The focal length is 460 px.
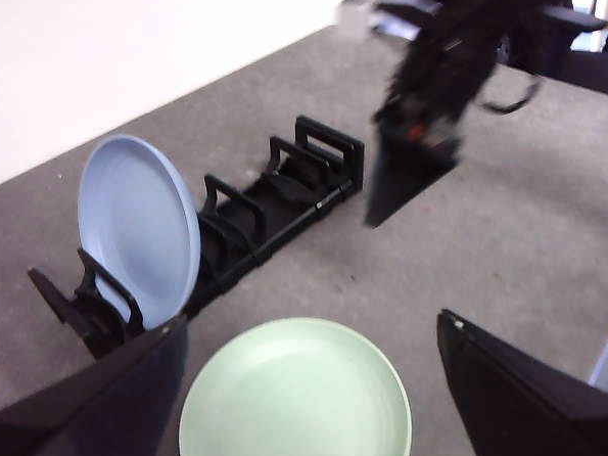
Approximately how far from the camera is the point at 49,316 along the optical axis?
0.528m

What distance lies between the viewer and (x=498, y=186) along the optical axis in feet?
2.132

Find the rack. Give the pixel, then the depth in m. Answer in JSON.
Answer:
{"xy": [224, 233], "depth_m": 0.506}

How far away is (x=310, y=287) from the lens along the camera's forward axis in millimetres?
537

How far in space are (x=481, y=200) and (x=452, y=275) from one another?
0.148 metres

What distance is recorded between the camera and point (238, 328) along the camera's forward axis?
0.504 metres

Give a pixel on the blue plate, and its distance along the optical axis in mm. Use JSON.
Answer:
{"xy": [139, 228], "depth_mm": 501}

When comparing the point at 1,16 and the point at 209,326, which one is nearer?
the point at 209,326

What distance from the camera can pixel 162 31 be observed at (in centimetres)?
80.3

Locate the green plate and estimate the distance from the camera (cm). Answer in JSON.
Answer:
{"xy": [296, 401], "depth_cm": 43.5}

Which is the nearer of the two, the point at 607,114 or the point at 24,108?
the point at 24,108

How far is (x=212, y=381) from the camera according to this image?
1.443ft

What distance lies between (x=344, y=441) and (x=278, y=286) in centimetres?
19.2

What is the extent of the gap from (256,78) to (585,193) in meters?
0.614

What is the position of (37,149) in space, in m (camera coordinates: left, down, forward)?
(0.412, -0.121, 0.732)

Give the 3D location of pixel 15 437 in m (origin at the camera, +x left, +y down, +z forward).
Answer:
(0.041, 0.030, 0.067)

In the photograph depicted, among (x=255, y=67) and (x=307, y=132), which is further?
(x=255, y=67)

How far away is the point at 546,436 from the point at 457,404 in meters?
0.037

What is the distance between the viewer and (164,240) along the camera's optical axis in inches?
18.89

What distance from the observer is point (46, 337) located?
19.97 inches
